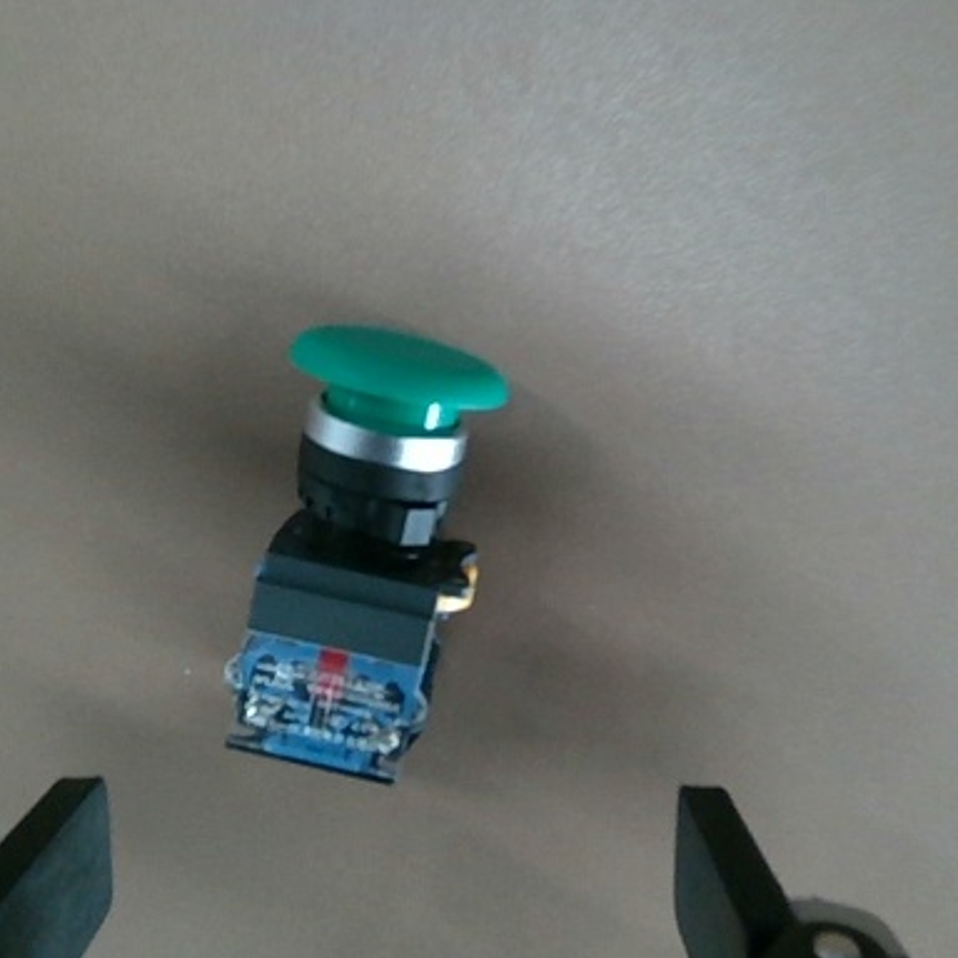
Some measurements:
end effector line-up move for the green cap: 0.1 cm to the left / 7.3 cm up
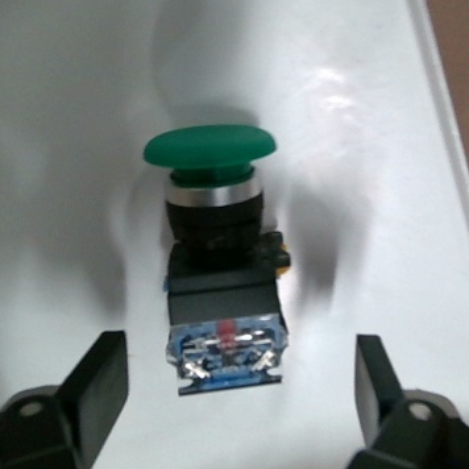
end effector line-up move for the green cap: 1.0 cm to the left / 6.4 cm up
